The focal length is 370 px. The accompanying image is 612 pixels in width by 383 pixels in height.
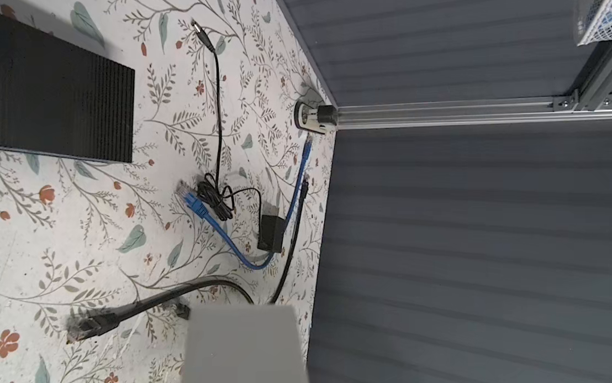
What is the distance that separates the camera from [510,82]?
79.9 cm

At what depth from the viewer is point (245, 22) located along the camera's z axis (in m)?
0.474

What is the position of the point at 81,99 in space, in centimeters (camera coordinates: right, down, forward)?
(-14.6, -5.6, 22.3)

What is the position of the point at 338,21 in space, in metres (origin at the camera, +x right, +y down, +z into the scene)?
(0.046, -0.262, 0.665)

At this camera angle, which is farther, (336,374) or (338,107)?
(338,107)

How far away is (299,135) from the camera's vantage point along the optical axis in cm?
67.0

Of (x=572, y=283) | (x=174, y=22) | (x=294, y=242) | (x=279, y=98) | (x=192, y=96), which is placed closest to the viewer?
(x=174, y=22)

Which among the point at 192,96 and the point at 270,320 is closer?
the point at 270,320

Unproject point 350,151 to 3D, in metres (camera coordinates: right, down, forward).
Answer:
(0.098, -0.088, 0.958)

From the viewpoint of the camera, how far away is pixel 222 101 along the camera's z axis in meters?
0.433

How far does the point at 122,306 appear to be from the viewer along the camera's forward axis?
29.3 cm

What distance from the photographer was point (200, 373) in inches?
2.65

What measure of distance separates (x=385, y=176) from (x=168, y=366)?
673 mm

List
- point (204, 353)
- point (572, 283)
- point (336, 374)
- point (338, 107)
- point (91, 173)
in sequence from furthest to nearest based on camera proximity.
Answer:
point (338, 107) > point (336, 374) > point (572, 283) > point (91, 173) > point (204, 353)

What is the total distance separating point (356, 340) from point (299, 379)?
0.823m

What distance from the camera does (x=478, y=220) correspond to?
0.834m

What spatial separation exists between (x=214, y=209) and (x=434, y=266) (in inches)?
22.46

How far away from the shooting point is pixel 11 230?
0.203 meters

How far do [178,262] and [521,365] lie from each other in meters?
0.685

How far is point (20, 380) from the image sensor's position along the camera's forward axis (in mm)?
209

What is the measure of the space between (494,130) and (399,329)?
436 mm

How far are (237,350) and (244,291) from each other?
16.66 inches

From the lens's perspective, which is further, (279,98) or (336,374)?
(336,374)
